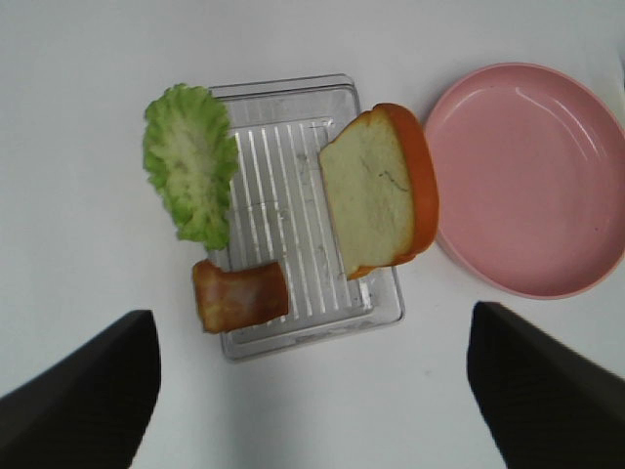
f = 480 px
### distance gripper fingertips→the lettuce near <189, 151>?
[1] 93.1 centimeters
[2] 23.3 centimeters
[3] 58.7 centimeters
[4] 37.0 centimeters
2

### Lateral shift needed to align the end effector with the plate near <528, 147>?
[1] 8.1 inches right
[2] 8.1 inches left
1

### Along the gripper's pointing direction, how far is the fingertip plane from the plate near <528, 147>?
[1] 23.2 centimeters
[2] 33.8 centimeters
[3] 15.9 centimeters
2

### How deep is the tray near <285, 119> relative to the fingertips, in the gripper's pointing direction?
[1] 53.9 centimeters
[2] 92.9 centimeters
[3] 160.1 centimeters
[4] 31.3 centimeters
4

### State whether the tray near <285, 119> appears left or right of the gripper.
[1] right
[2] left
2

